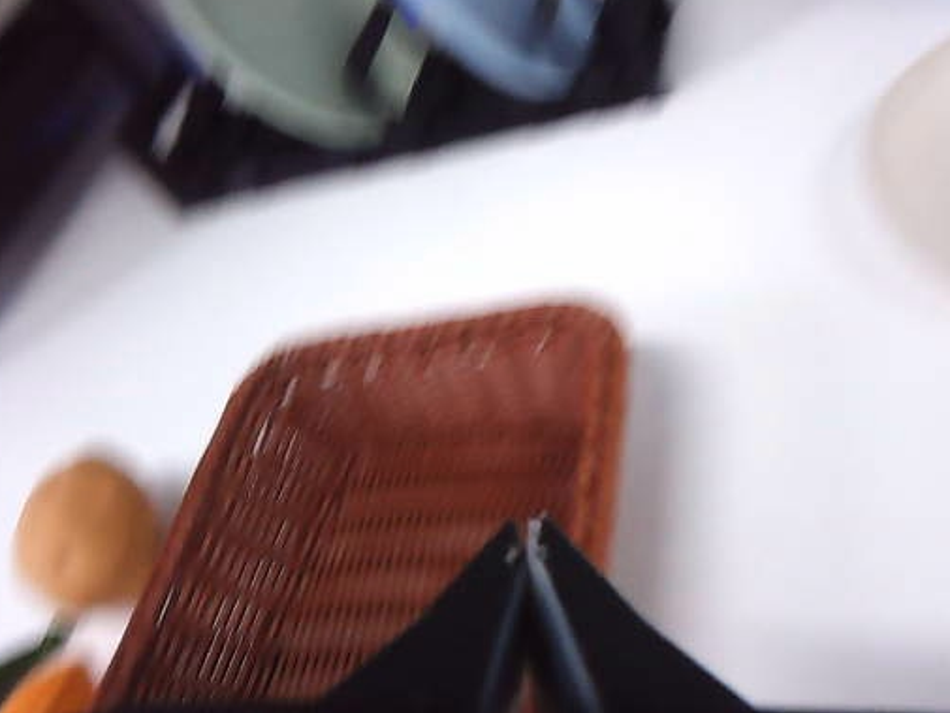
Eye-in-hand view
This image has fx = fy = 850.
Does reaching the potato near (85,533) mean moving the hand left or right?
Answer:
left
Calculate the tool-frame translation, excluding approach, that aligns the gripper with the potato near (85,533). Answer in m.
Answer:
0.200 left, 0.131 down
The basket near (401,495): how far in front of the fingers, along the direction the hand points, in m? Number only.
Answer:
0.241
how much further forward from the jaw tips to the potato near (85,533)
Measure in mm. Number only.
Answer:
228
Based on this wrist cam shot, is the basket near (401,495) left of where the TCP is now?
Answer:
yes
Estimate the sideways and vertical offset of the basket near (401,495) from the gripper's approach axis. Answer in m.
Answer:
0.059 left, 0.120 down
